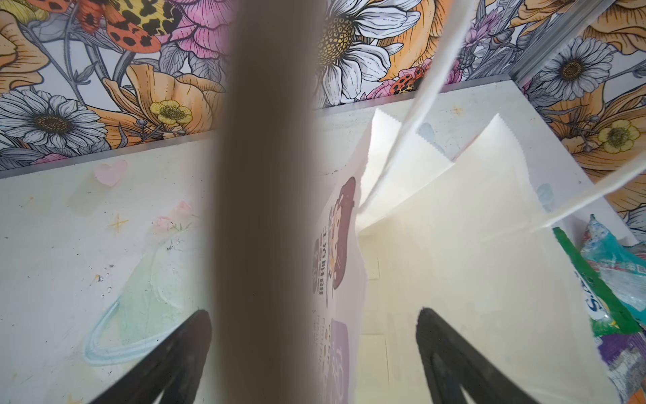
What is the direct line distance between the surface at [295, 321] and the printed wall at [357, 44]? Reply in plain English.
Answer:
Taking depth into account, the surface at [295, 321] and the printed wall at [357, 44] are 436 mm apart.
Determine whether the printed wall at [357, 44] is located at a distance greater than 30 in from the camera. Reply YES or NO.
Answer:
NO
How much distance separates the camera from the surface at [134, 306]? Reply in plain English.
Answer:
In camera coordinates, the surface at [134, 306] has a depth of 325 mm.
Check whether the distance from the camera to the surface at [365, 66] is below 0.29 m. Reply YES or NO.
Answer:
NO
